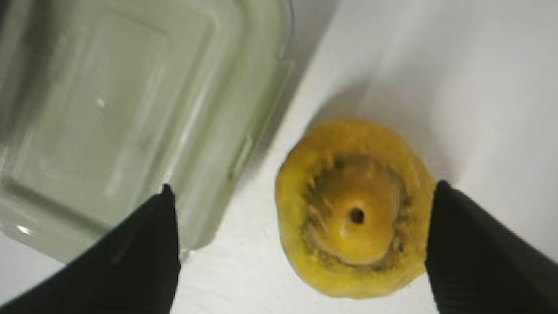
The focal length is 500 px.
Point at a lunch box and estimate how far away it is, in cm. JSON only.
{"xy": [113, 98], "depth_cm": 17.9}
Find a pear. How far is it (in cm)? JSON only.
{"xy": [355, 205], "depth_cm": 14.9}
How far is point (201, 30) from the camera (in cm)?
16.9
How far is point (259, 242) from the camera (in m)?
0.244
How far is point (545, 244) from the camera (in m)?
0.222
